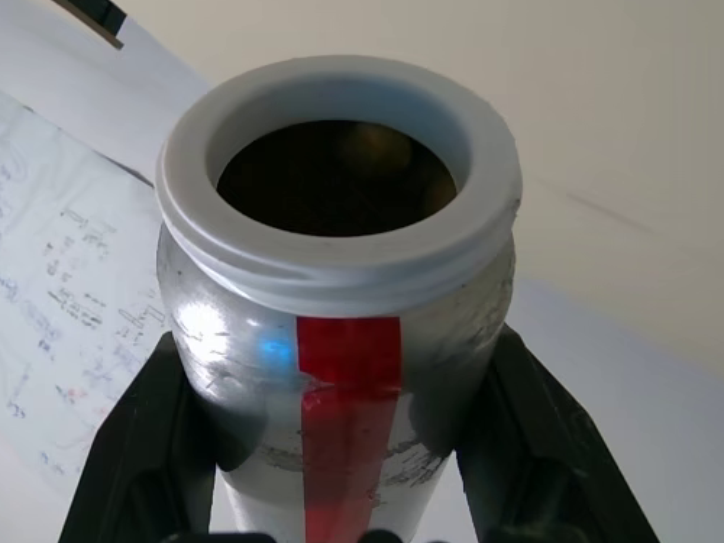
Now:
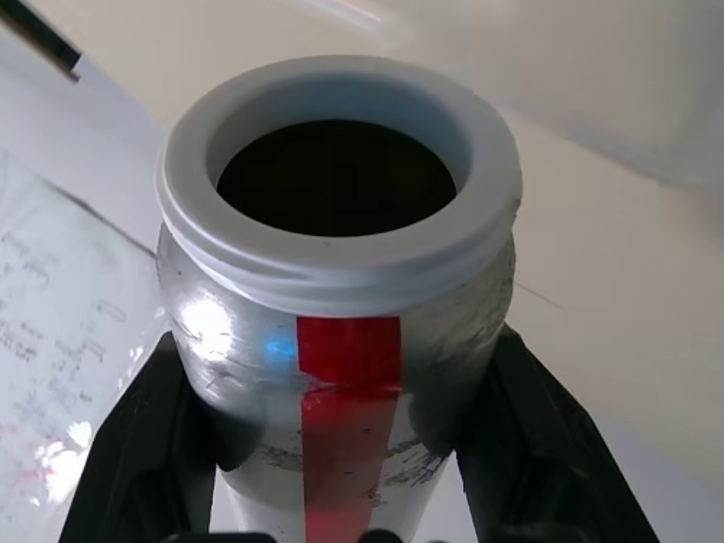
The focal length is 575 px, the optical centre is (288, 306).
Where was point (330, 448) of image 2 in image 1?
on the gripper
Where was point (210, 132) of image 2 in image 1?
on the gripper
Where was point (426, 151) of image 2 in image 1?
on the gripper
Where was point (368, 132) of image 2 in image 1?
moved
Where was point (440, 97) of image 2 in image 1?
on the gripper
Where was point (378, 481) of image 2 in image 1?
on the gripper
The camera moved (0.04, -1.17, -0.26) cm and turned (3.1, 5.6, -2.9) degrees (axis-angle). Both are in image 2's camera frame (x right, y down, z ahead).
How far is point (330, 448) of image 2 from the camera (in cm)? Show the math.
Match in image 1: it moves with the camera, so can't triangulate
Depth by eye ≈ 8.0 cm
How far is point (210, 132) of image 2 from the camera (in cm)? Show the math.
Match in image 1: it moves with the camera, so can't triangulate
Depth by eye ≈ 7.7 cm
